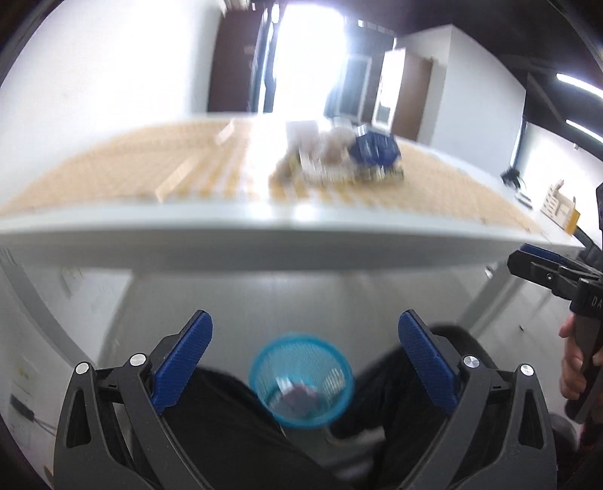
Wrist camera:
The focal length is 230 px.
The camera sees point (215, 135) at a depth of 438 millimetres.
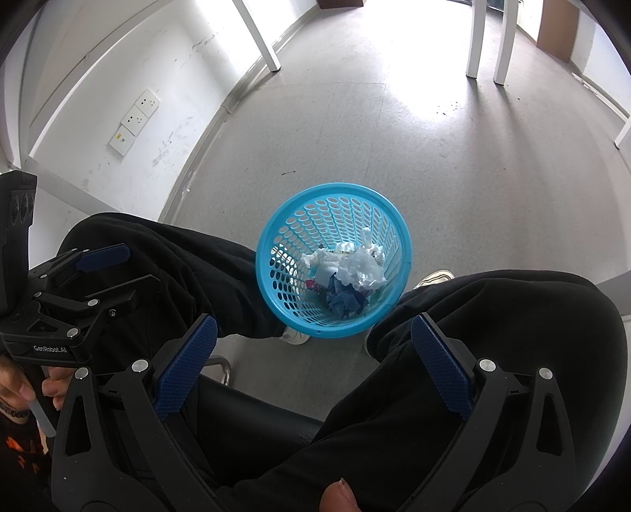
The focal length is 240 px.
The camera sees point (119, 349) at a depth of 155 millimetres.
